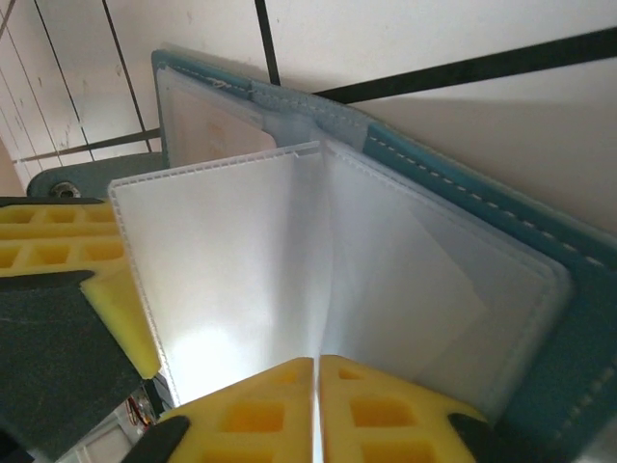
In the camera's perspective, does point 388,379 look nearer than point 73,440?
Yes

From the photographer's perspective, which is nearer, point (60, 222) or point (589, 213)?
point (589, 213)

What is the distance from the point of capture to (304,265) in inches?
3.55

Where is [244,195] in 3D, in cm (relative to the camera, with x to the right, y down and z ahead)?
(-1.4, -0.9, 8.1)

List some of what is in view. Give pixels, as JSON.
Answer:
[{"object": "clear sleeve", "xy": [241, 251]}]

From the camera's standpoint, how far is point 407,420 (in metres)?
0.068

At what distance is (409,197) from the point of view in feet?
0.225

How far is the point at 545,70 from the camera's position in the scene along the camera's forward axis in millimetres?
59

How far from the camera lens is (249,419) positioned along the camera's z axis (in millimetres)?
72

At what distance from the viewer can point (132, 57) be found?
15.8cm

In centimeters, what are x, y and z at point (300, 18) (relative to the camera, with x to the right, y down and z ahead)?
(-0.2, -5.1, 8.9)

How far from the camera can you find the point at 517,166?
6.7 cm

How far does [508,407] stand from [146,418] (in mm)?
444

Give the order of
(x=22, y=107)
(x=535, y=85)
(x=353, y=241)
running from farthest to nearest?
(x=22, y=107)
(x=353, y=241)
(x=535, y=85)

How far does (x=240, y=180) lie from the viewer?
8.0cm

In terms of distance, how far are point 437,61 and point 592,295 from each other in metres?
0.047

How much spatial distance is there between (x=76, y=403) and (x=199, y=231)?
58mm

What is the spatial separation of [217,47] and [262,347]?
90 millimetres
